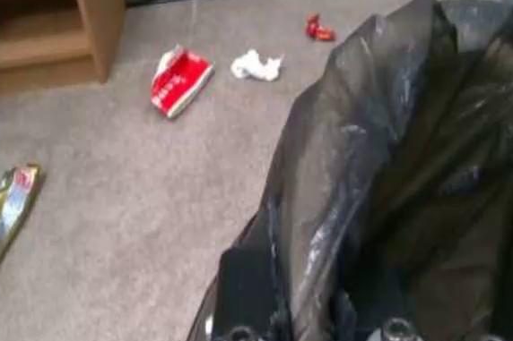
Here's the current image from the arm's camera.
What depth does the camera see the red-and-white packet at pixel <180, 80> at?
A) 0.65m
B) 1.38m
C) 0.95m
Answer: C)
real length of the red-and-white packet at pixel <180, 80>?
A) 0.15m
B) 0.07m
C) 0.31m
D) 0.03m
Answer: A)
